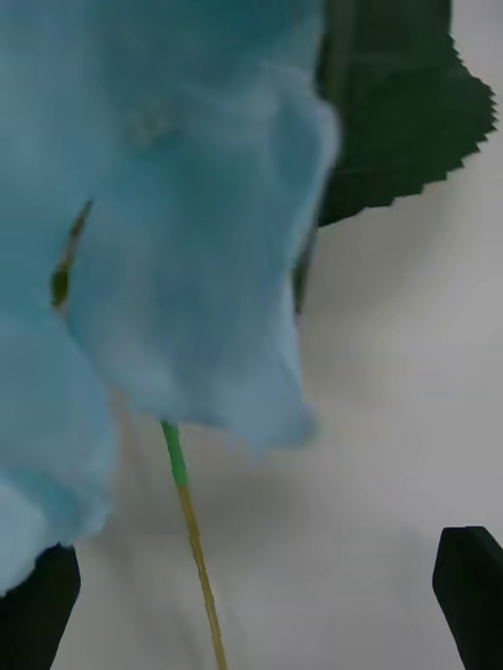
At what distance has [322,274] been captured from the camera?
0.14 meters

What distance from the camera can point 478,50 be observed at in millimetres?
133

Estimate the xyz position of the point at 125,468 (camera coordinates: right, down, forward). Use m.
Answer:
(-0.041, 0.045, 0.139)

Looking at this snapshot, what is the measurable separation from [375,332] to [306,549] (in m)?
0.08

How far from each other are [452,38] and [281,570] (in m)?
0.19

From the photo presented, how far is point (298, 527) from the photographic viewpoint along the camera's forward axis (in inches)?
5.62

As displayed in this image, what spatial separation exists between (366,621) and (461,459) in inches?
2.67

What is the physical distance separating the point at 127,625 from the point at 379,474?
0.10 metres

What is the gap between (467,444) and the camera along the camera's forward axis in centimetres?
14.3

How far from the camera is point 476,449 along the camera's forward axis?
14.3 centimetres

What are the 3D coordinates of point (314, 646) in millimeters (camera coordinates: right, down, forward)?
(25, 112, 146)

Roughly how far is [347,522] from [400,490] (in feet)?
0.07

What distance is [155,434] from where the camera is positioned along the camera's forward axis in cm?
13.8

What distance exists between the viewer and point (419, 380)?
14.0 centimetres

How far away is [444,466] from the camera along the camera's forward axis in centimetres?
14.3

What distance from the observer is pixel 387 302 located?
13.8 cm

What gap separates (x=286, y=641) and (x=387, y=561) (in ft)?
0.15

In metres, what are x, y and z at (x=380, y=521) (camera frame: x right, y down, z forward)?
(0.047, 0.065, 0.144)
